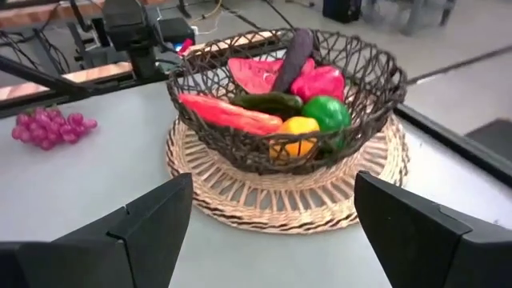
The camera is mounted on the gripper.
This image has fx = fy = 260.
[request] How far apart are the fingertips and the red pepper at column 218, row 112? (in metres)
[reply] My estimate: 0.224 metres.
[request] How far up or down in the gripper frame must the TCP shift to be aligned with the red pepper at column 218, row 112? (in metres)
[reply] In the tool frame, the vertical correction needed to align with the red pepper at column 218, row 112 is 0.023 metres down.
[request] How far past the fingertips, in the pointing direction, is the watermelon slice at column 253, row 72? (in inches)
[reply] That'd be 13.9 inches.
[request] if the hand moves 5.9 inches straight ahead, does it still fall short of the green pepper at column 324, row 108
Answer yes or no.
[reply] yes
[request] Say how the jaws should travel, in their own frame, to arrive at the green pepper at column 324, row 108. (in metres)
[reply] Move the gripper 0.080 metres right, 0.023 metres down and 0.236 metres forward.
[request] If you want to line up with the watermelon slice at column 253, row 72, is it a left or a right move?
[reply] My answer: left.
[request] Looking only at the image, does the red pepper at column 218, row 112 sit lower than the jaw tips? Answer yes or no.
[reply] No.
